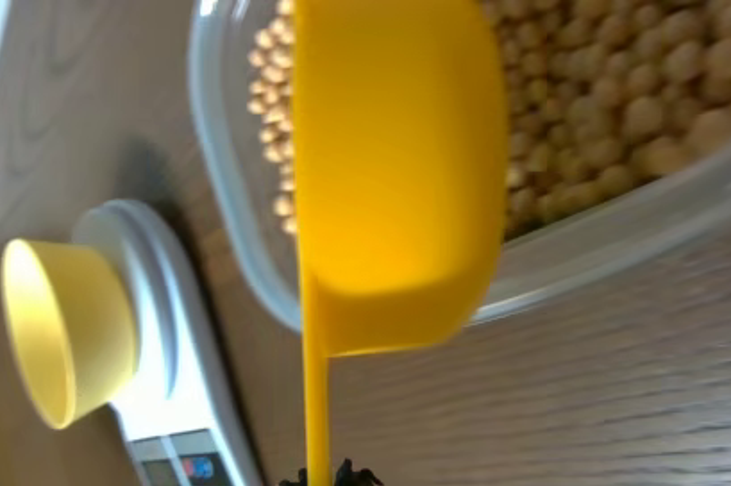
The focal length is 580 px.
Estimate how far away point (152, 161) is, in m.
0.373
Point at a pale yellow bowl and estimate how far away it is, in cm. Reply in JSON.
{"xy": [70, 320], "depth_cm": 31.5}
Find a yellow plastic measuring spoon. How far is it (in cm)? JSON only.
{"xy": [399, 90], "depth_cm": 9.3}
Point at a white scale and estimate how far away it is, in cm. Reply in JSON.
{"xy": [181, 427], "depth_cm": 36.9}
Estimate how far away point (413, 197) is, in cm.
9.3
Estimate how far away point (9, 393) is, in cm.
86.7
